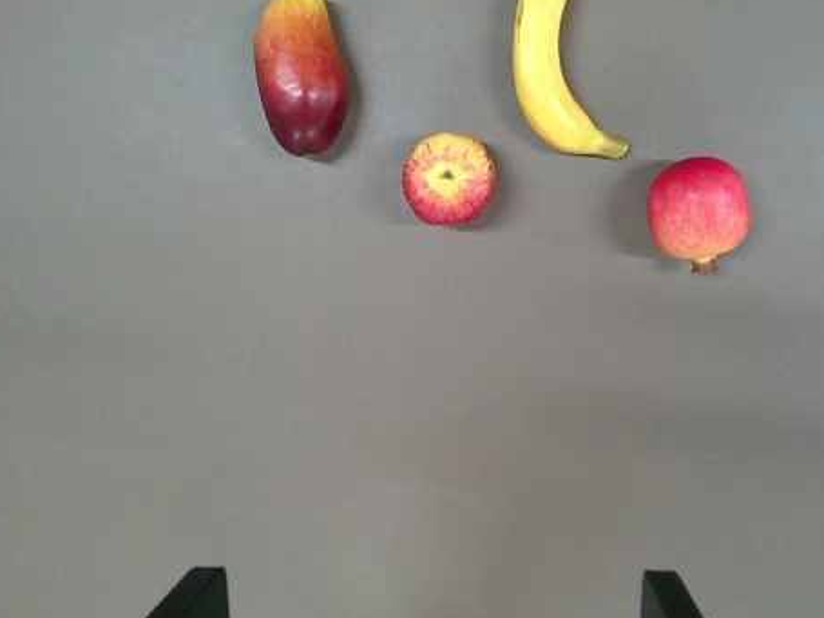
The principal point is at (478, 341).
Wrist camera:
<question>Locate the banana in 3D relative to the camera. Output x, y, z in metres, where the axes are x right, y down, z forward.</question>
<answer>(0.055, -0.175, 0.526)</answer>
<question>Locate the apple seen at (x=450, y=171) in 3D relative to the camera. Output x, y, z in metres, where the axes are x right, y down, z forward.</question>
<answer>(-0.021, -0.125, 0.515)</answer>
